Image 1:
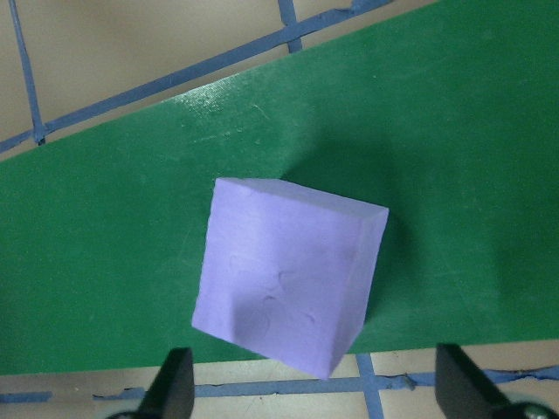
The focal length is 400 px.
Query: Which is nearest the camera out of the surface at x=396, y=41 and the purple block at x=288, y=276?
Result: The purple block at x=288, y=276
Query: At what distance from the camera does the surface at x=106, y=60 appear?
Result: 13.0 inches
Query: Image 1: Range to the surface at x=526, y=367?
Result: 9.5 inches
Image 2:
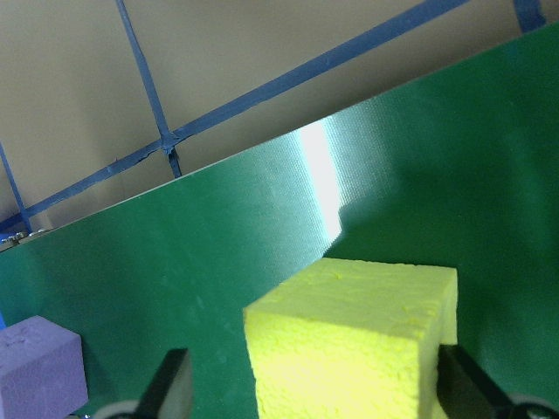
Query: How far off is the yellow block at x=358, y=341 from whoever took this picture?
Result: 4.6 inches
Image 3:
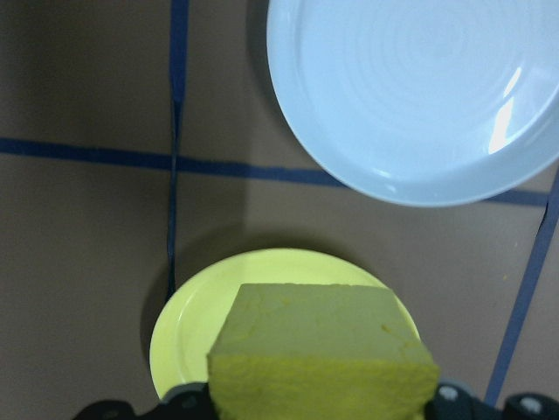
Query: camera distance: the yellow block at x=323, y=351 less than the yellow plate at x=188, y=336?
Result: Yes
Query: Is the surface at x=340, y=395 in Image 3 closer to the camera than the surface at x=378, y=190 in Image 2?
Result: Yes
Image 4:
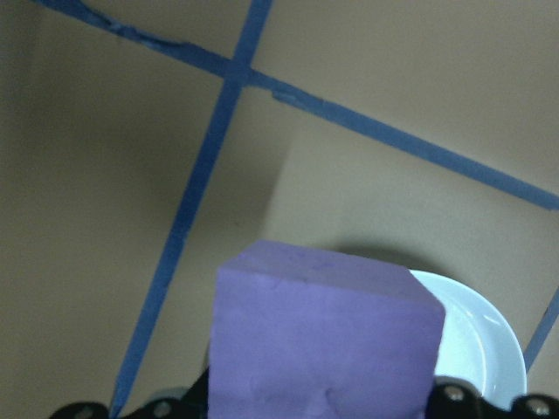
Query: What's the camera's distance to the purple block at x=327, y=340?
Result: 4.5 inches
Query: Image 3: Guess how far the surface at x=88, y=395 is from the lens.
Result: 12.8 inches
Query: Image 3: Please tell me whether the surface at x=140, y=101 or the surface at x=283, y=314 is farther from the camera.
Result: The surface at x=140, y=101
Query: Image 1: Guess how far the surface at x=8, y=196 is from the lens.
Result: 10.7 inches
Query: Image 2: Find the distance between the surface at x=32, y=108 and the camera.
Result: 15.7 inches
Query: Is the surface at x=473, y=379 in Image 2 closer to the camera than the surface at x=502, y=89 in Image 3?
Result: Yes
